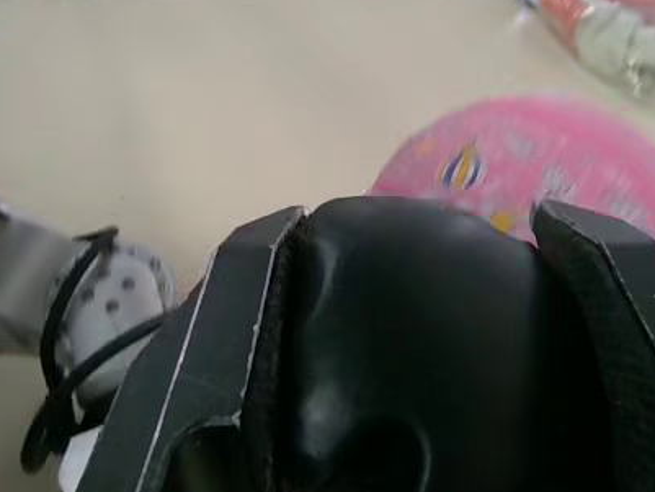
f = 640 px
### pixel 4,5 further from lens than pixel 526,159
yes

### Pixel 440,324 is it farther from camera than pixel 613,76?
no

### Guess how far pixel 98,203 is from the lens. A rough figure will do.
about 47 centimetres

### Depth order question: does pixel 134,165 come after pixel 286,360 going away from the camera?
yes

